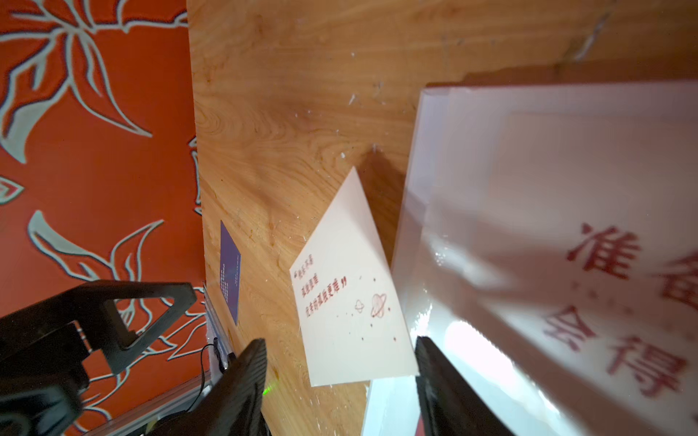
**Question:** distance gripper fingertips→the card at pixel (357, 344)? Reply in plain English.
**Answer:** Distance from the fingertips to the card at pixel (357, 344): 0.040 meters.

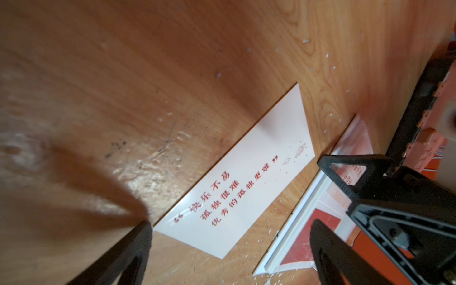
**Question:** distance gripper fingertips→the white card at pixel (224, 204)? Tell me briefly.
**Answer:** Distance from the fingertips to the white card: 0.035 meters.

